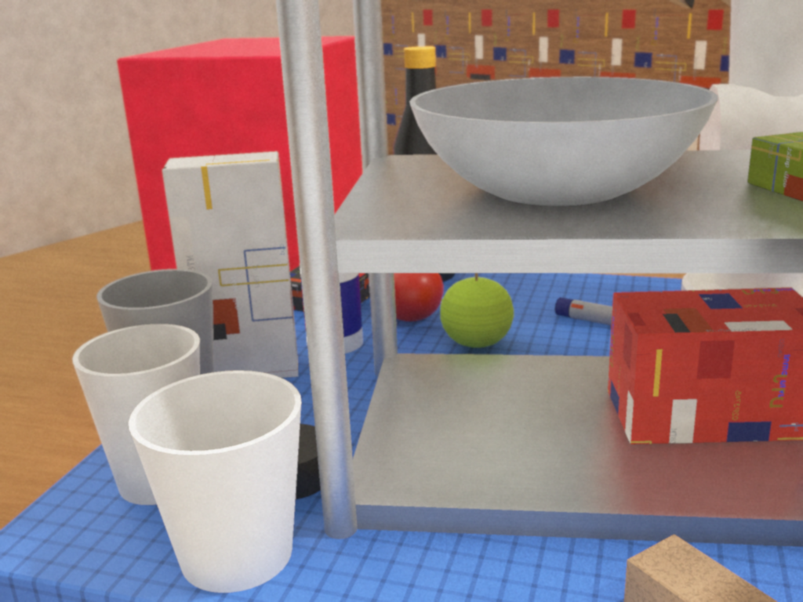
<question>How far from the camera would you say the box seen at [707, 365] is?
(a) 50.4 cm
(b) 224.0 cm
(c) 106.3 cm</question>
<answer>a</answer>
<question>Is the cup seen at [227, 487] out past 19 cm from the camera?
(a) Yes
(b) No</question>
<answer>a</answer>
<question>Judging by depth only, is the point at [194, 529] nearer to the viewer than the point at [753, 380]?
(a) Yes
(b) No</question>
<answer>a</answer>
